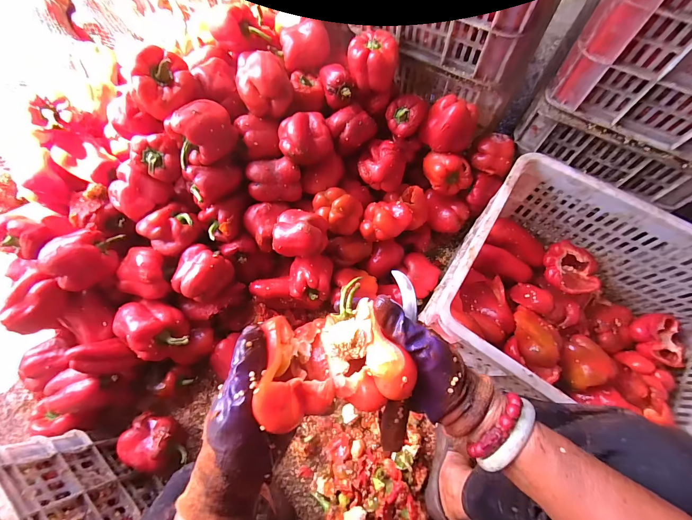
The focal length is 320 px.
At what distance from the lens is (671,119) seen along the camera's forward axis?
1.676 feet

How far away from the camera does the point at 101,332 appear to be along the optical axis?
611mm

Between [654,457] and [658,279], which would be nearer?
[654,457]

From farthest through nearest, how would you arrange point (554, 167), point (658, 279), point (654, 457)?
1. point (658, 279)
2. point (554, 167)
3. point (654, 457)

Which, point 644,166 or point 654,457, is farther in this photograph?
point 644,166

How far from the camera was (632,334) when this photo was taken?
64.5 centimetres

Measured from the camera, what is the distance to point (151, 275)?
1.922ft

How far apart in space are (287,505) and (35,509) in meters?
0.385

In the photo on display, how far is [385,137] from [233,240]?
0.409 metres

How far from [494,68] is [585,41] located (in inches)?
5.12

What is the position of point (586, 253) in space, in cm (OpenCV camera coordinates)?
(47.9, -1.2, 63.9)

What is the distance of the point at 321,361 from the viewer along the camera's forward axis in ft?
1.035

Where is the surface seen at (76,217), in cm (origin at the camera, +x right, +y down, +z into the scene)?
(-50.6, -8.0, 60.1)

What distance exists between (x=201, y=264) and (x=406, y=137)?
0.496m

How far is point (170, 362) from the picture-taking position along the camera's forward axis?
0.663m

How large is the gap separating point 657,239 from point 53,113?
107.3 centimetres

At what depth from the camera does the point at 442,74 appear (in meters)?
0.630

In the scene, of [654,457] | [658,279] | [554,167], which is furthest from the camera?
[658,279]

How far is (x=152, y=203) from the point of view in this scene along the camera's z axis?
61.3 centimetres

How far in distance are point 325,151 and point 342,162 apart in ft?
0.250

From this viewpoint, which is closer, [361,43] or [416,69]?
[361,43]

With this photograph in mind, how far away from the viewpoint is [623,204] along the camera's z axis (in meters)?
0.528

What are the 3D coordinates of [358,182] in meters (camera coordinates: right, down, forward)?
(0.029, -0.173, 0.715)
